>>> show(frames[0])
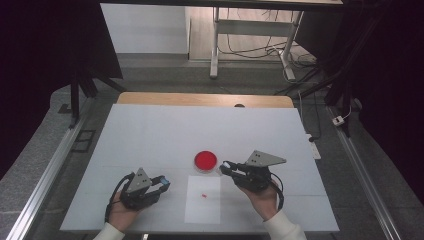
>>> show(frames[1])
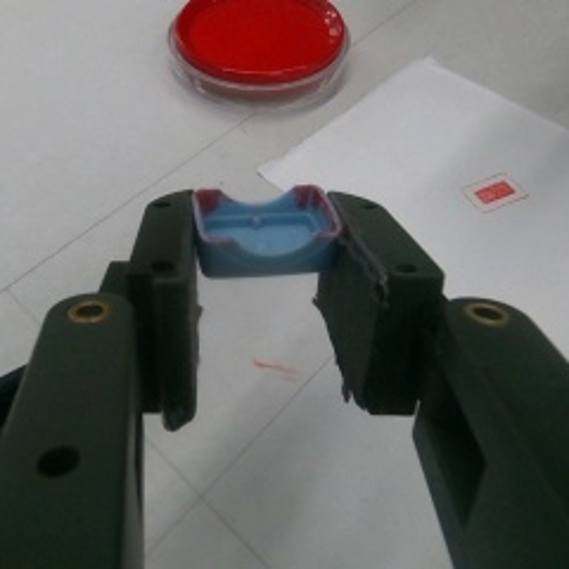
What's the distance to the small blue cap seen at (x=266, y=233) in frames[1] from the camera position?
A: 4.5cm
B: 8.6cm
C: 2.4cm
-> B
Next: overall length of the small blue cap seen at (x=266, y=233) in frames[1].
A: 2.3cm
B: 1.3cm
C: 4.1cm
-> A
